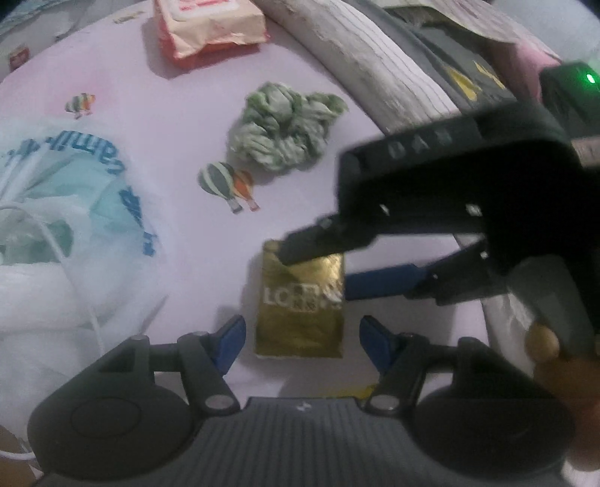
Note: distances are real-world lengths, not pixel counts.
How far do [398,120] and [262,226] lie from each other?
15.8 centimetres

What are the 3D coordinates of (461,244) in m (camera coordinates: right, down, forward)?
(0.142, -0.008, 0.232)

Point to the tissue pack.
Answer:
(300, 307)

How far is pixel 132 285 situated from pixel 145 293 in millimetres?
12

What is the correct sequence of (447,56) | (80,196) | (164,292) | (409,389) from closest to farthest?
(409,389) < (80,196) < (164,292) < (447,56)

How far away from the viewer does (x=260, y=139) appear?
197 millimetres

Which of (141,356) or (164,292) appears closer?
(141,356)

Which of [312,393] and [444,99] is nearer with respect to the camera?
[312,393]

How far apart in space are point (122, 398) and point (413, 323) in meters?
0.201

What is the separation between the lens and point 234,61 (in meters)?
0.251

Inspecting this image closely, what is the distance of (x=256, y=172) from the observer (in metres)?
0.215

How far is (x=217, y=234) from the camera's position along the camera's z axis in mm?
194

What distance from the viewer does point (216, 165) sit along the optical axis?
21.0 centimetres

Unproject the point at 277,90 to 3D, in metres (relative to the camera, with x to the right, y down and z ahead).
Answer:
(-0.024, -0.131, 0.198)

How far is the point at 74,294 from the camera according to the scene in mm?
106

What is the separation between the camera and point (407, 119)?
22.4cm

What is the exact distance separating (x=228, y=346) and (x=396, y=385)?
68 mm

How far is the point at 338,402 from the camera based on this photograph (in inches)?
2.41
